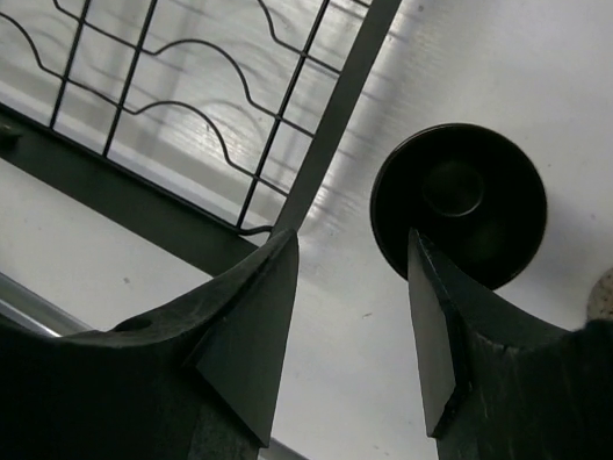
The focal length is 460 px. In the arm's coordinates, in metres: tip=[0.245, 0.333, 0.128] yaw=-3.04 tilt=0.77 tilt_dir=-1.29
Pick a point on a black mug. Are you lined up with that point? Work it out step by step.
Black mug: pixel (459, 202)
Where the gripper would land, going straight down: (366, 224)
Error right in the picture ≈ 0.037 m
Error up in the picture ≈ -0.003 m
Picture right, in the arm's axes = (cos(yaw), sin(yaw)) = (cos(-3.04), sin(-3.04)) = (-0.995, -0.101)
Picture up, in the arm's axes = (-sin(yaw), cos(yaw)) = (0.101, -0.995)
Move = error right × picture right + error up × picture up = 0.037 × (-0.995, -0.101) + (-0.003) × (0.101, -0.995) = (-0.037, -0.001) m
Goal = tip + move = (0.245, 0.333) + (-0.037, -0.001) = (0.208, 0.332) m
Length of the move = √((-0.037)² + (-0.001)²) = 0.037 m
Lined up (within 0.02 m)? 0.037 ≥ 0.02, so no
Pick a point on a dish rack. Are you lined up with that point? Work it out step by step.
Dish rack: pixel (347, 85)
Where the gripper would land, going straight down: (366, 224)
Error right in the picture ≈ -0.012 m
Error up in the picture ≈ 0.056 m
Picture right, in the arm's axes = (cos(yaw), sin(yaw)) = (cos(-3.04), sin(-3.04)) = (-0.995, -0.101)
Picture up, in the arm's axes = (-sin(yaw), cos(yaw)) = (0.101, -0.995)
Move = error right × picture right + error up × picture up = -0.012 × (-0.995, -0.101) + 0.056 × (0.101, -0.995) = (0.018, -0.055) m
Goal = tip + move = (0.245, 0.333) + (0.018, -0.055) = (0.263, 0.278) m
Length of the move = √(0.018² + (-0.055)²) = 0.058 m
Lined up (within 0.02 m)? 0.058 ≥ 0.02, so no
